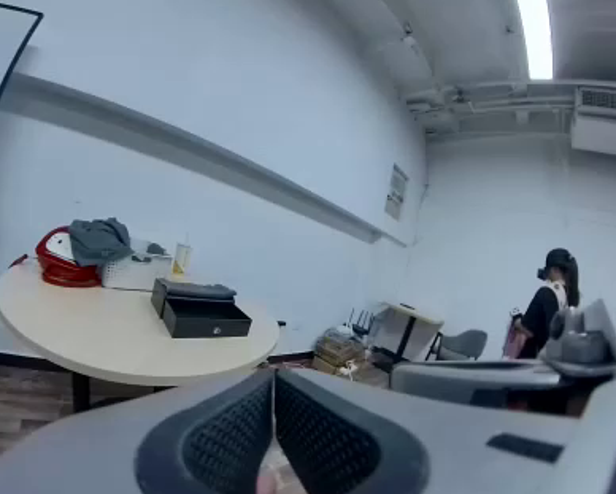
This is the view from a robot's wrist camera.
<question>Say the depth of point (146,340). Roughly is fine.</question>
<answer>0.45 metres</answer>
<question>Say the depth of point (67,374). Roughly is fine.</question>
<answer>0.80 metres</answer>
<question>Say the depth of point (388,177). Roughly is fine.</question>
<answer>2.46 metres</answer>
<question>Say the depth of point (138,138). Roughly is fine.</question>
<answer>1.00 metres</answer>
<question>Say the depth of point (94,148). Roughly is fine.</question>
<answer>0.85 metres</answer>
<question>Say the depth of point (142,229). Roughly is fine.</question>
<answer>1.09 metres</answer>
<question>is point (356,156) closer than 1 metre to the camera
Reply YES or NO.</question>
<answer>NO</answer>
